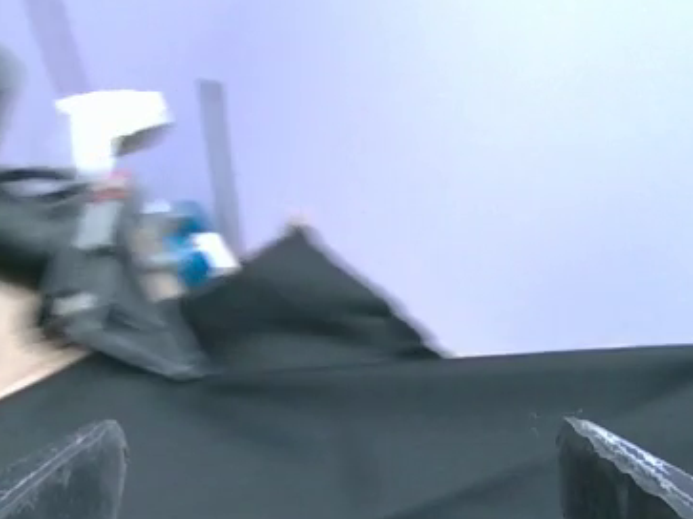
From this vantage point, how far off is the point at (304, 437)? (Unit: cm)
44.5 centimeters.
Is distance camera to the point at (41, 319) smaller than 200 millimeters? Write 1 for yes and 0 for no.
0
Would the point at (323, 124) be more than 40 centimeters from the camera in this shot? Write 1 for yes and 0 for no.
1
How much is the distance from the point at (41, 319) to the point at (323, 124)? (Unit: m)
0.506 meters.
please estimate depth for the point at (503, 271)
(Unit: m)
0.722 meters.
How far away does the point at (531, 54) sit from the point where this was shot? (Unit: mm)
692 millimeters.
